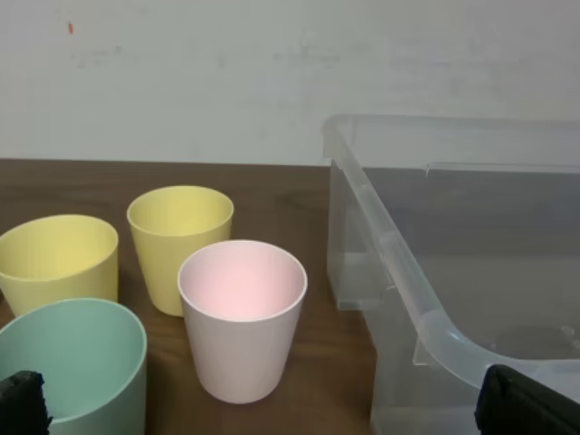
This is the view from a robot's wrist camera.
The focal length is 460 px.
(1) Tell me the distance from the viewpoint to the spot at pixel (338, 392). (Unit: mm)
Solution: I'd estimate 298 mm.
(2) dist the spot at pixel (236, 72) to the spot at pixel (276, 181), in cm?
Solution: I get 13.8 cm.
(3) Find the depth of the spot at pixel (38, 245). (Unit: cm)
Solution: I'd say 30.0 cm.
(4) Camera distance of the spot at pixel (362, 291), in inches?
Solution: Roughly 14.3 in from the viewpoint.
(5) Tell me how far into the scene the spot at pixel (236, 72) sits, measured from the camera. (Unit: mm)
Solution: Around 540 mm.
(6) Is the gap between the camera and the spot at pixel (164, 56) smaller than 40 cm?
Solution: nope
